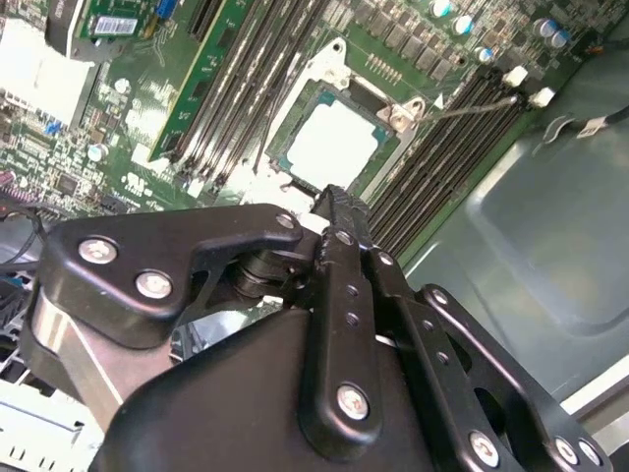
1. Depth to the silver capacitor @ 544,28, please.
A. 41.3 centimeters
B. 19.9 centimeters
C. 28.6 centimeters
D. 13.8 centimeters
B
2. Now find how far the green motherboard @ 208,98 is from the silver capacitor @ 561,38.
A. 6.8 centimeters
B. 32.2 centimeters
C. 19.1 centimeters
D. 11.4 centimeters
C
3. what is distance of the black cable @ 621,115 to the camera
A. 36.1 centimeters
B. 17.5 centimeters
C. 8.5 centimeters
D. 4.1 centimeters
B
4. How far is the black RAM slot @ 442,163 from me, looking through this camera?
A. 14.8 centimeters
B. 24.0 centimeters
B
